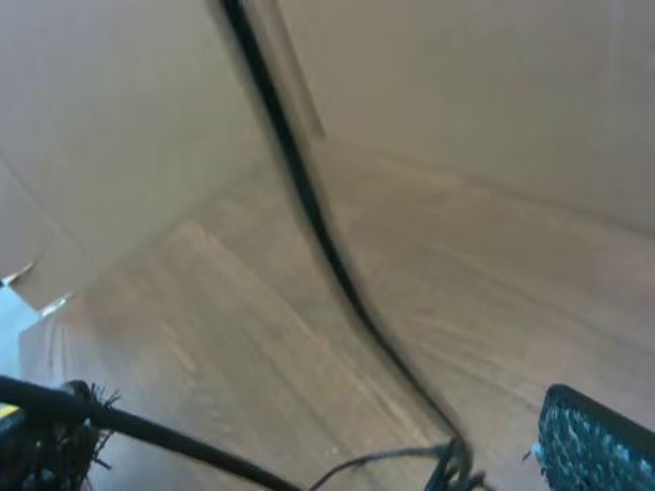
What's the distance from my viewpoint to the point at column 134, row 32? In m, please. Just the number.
0.853
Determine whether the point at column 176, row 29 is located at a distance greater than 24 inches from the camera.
yes
